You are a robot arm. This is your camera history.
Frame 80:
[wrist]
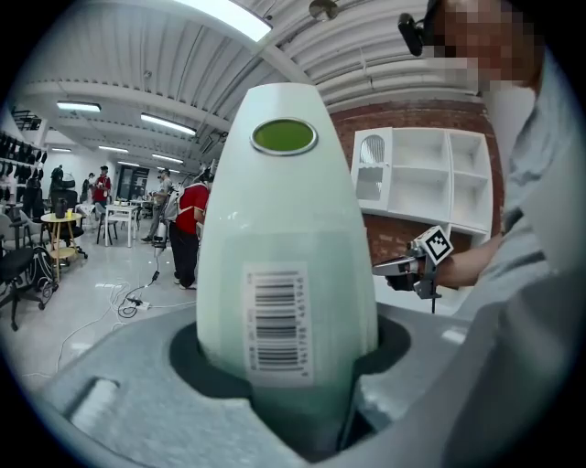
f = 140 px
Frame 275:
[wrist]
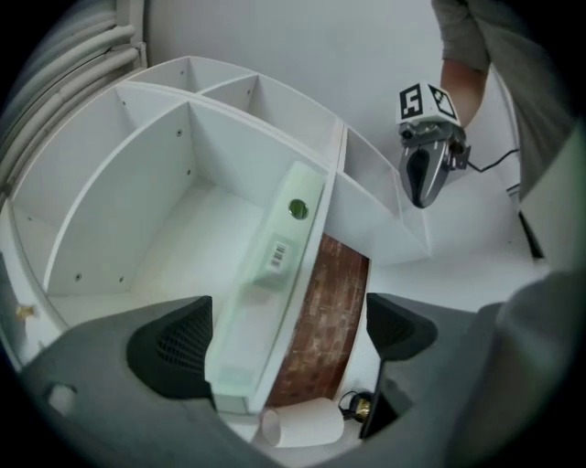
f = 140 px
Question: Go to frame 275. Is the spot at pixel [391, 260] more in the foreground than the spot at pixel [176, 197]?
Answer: Nope

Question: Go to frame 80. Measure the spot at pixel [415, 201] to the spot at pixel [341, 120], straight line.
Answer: 1.30 m

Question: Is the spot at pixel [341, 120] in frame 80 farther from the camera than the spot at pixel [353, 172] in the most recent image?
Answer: Yep

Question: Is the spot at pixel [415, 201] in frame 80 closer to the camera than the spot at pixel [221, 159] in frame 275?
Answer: Nope

